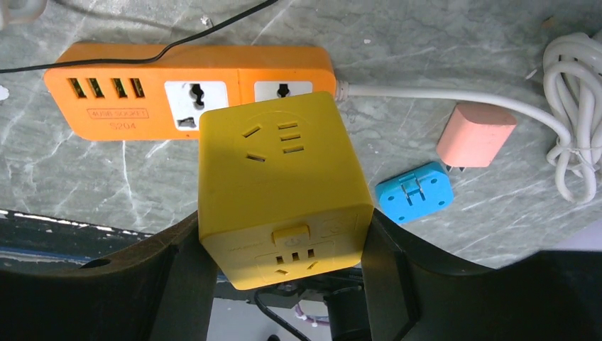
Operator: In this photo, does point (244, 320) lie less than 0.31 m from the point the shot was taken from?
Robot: Nope
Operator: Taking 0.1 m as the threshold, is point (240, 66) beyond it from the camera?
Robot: Yep
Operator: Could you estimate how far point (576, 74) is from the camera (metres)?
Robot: 0.185
